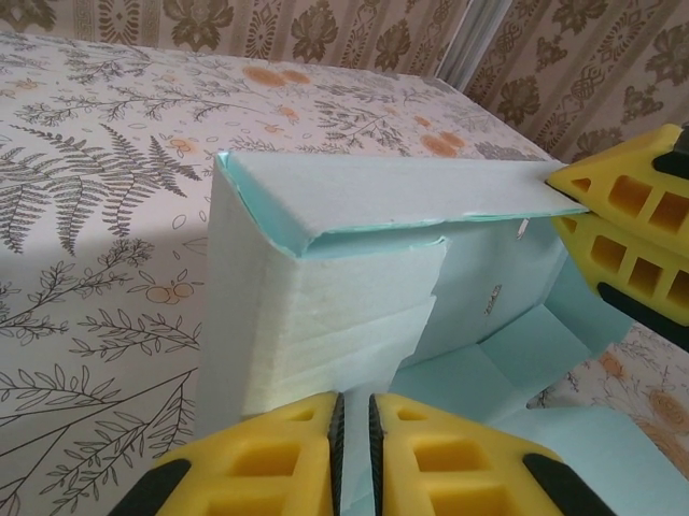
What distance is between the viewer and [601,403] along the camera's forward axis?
0.741 ft

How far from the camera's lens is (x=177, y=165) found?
246mm

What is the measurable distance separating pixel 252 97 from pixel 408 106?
0.663ft

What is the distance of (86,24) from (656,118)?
24.46 inches

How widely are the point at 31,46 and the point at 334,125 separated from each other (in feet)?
0.73

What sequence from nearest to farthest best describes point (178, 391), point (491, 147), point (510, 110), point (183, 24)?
point (178, 391) → point (183, 24) → point (491, 147) → point (510, 110)

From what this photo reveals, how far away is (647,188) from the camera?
0.12m

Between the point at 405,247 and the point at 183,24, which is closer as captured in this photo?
the point at 405,247

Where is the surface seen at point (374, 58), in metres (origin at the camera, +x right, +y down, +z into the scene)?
(0.036, -0.275, 0.573)

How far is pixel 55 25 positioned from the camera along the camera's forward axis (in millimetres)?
332

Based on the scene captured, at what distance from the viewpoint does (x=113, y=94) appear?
0.913 ft

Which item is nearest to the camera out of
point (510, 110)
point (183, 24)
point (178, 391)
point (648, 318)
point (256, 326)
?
point (256, 326)

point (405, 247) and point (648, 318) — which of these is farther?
point (648, 318)

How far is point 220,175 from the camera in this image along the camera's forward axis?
0.271 ft

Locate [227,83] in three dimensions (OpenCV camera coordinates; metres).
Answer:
(-0.102, -0.149, 0.354)

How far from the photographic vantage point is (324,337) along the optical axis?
7.8 cm

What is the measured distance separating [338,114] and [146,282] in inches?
10.54

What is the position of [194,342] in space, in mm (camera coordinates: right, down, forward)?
(-61, 33, 167)

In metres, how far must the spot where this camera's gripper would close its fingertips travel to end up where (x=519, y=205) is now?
0.07

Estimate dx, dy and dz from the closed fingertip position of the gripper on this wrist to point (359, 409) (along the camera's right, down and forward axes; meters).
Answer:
(0.001, 0.002, 0.007)

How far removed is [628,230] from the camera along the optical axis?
0.12m

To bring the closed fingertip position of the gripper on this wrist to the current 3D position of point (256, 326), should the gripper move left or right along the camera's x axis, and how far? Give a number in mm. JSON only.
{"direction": "left", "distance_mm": 17}

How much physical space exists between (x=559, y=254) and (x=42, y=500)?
0.22m

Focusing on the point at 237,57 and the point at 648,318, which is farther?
the point at 237,57

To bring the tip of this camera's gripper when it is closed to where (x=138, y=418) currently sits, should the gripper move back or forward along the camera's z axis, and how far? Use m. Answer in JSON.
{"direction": "forward", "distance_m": 0.045}

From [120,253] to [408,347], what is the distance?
146 millimetres

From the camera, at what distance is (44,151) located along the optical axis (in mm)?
215
